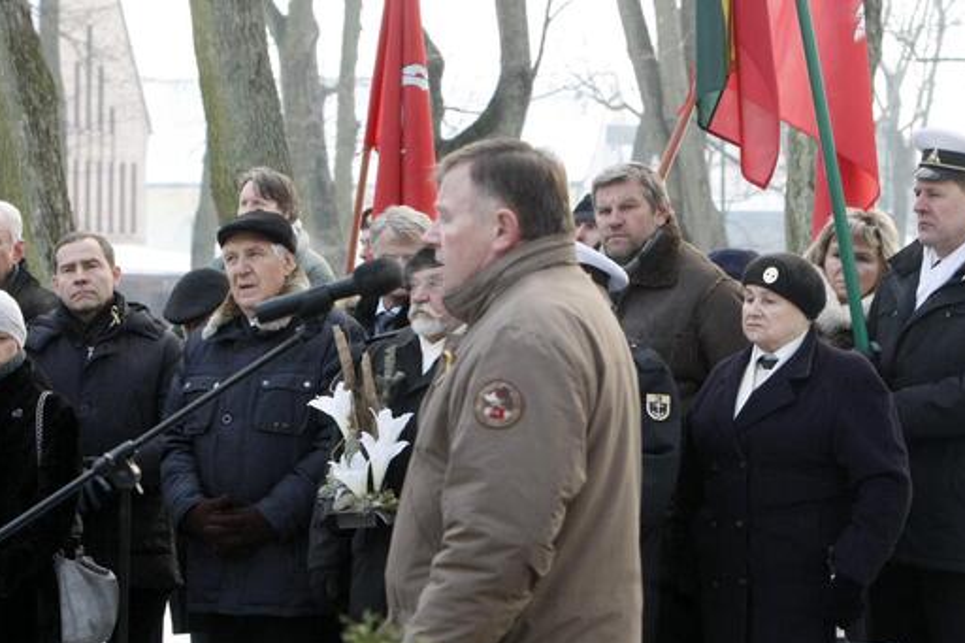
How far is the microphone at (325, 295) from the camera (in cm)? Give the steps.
Opposite edges: (254, 318), (402, 268)
True size across the view: about 40.1 cm
Apparent size = sqrt((402 - 254)^2 + (318 - 268)^2) = 156 px
Focal length: about 2260 px
Distance = focal length * true size / apparent size = 2260 * 40.1 / 156 = 580.9 cm
